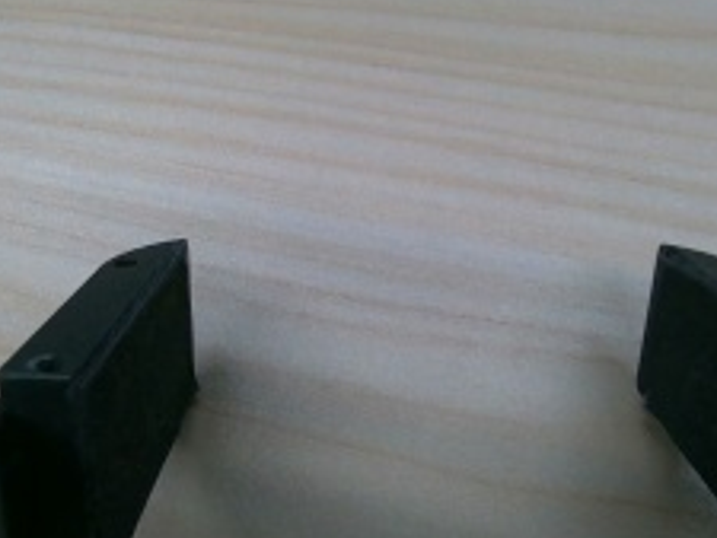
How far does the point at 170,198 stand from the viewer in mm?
121

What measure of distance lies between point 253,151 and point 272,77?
18 millimetres

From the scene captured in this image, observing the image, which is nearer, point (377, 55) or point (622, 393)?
point (622, 393)

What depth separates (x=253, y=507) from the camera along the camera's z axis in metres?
0.097

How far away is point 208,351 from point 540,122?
74 mm

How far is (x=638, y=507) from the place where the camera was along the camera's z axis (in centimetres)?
9.8

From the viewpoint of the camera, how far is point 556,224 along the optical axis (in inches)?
4.71

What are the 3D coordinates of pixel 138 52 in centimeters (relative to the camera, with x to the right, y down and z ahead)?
(-4.5, -4.4, 13.7)

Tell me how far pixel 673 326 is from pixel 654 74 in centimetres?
7.3

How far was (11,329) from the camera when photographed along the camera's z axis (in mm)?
109

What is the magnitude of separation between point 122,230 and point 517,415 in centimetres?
7.1

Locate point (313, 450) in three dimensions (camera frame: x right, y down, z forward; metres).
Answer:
(-0.006, 0.026, 0.101)

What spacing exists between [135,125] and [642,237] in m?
0.093

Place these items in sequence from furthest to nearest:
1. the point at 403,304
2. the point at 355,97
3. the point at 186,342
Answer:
the point at 355,97 > the point at 403,304 > the point at 186,342

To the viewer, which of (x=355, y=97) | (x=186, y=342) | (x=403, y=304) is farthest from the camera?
(x=355, y=97)

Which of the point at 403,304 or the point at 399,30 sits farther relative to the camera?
the point at 399,30

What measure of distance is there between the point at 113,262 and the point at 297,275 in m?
0.038

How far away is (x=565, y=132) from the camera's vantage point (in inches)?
5.08

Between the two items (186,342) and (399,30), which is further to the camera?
(399,30)

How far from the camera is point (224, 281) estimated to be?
0.113 meters

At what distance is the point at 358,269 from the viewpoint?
0.378ft

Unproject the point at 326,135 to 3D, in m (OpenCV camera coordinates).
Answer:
(-0.006, -0.025, 0.128)

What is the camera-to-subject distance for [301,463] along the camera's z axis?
3.94 inches
